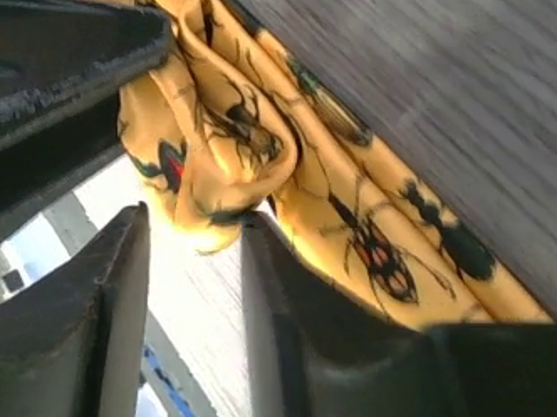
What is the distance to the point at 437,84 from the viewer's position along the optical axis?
0.373 ft

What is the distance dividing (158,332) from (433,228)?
0.888 feet

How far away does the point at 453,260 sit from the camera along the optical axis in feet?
0.419

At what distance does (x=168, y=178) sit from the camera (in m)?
0.148

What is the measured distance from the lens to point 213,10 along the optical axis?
0.149 metres

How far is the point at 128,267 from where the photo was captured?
0.345 feet

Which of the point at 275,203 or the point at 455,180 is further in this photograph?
the point at 275,203

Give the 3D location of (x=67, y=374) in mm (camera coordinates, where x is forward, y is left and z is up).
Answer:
(62, 20, -16)

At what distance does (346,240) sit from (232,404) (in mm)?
198

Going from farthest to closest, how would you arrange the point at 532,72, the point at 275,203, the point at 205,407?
the point at 205,407 → the point at 275,203 → the point at 532,72

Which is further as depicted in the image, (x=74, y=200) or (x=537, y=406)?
(x=74, y=200)

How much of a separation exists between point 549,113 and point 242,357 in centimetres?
19.3

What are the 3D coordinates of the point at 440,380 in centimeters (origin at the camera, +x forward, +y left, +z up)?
(3.6, -0.8, -0.9)

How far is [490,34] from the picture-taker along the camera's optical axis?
100 mm

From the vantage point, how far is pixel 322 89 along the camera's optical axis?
0.453 ft

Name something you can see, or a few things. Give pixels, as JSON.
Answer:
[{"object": "crumpled tie", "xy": [244, 134]}]

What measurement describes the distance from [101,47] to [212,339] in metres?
0.180

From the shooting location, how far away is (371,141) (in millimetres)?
133
